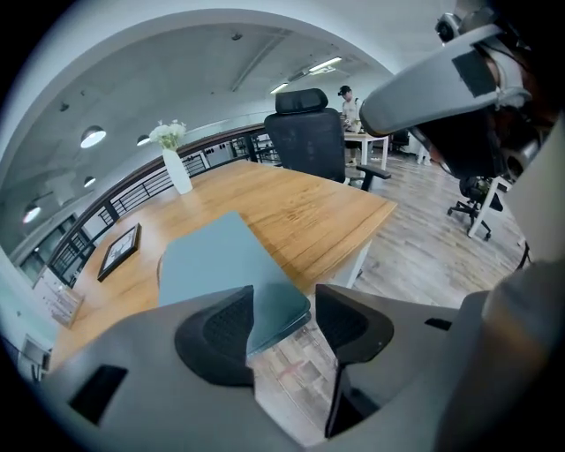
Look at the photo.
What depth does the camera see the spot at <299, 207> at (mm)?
254mm
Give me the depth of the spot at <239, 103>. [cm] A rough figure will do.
451cm
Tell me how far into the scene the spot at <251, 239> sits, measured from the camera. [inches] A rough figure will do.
6in
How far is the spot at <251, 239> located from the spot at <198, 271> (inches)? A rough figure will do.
3in
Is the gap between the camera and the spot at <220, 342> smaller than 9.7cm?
yes
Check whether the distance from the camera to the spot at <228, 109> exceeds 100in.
yes
